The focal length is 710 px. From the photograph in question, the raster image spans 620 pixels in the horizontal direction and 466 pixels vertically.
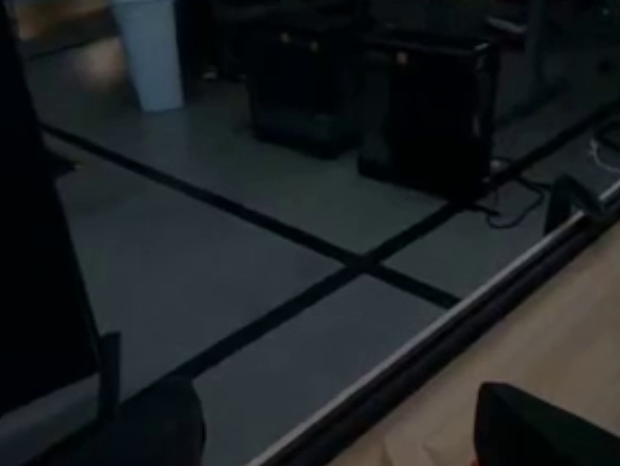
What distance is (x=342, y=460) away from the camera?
466mm

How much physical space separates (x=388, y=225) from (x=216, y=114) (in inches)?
57.14

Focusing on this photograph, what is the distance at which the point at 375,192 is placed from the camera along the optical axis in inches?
107.08

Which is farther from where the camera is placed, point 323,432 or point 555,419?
point 323,432

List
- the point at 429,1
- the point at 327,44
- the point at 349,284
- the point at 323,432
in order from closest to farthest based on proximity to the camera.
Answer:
the point at 323,432 < the point at 349,284 < the point at 327,44 < the point at 429,1

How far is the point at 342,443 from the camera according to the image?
47.4cm

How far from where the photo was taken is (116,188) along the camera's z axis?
2.934 metres

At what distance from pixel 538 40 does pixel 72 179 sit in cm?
211.5

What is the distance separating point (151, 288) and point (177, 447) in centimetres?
222.8

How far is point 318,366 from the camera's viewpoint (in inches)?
72.48

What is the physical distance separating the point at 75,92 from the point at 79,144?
0.798 meters

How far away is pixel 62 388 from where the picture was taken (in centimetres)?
177.1

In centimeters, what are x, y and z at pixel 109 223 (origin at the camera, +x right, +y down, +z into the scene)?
(-76.3, -3.6, 266.6)

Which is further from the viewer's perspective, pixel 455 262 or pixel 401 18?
pixel 401 18

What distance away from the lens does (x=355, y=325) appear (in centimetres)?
199.7

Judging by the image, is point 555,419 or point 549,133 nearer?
point 555,419

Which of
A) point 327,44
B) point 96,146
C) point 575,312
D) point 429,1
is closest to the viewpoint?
point 575,312

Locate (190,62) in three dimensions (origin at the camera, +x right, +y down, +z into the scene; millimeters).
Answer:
(-658, -925, 3920)

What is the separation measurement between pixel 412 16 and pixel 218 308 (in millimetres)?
2107

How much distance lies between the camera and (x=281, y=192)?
2788 millimetres

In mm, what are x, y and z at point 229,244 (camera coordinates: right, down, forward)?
(-284, 44, 2467)

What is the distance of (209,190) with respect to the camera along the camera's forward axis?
9.369 feet

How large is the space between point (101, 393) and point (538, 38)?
2429 mm
